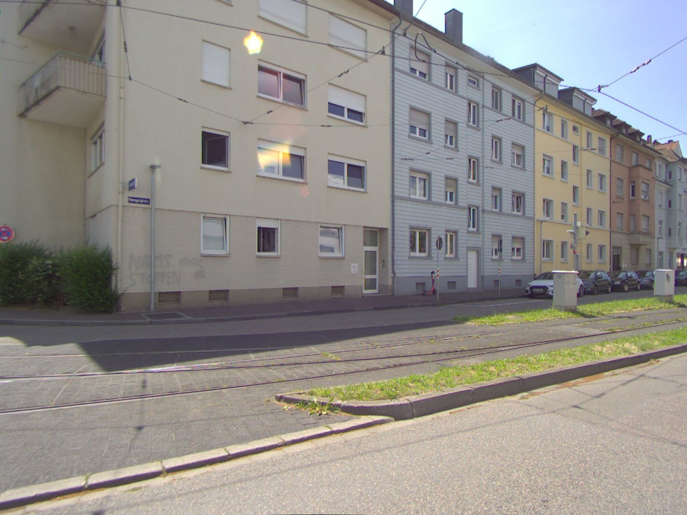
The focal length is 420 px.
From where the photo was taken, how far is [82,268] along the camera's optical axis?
12.5 metres

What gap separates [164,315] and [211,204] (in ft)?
15.3

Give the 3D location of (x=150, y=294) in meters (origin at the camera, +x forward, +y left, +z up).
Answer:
(13.56, 6.34, -1.17)

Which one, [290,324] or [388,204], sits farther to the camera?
[388,204]

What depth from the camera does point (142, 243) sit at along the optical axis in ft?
44.6

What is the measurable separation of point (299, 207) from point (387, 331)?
933cm

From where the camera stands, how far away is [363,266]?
69.5 feet

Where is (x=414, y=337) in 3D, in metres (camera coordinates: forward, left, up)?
(8.96, -1.48, -1.61)

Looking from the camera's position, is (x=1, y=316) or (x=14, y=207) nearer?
(x=1, y=316)

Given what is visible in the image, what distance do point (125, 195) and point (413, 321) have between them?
9.70 m

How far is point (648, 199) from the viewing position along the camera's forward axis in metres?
48.3

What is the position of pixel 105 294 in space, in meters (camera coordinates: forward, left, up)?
(12.70, 7.36, -1.09)

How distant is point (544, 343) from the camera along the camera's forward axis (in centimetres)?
846

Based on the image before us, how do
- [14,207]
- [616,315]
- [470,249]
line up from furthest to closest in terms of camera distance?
[470,249] → [14,207] → [616,315]

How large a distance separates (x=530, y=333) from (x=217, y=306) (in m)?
9.46

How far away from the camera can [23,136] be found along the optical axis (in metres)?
15.6

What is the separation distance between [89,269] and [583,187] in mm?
37726

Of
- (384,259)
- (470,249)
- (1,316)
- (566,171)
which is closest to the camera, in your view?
(1,316)

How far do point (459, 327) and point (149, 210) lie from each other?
10149 millimetres

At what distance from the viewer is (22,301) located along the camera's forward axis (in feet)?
46.6

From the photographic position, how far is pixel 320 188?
18.4 m

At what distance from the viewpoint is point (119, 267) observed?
13.1 metres

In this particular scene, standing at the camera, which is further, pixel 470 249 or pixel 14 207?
pixel 470 249
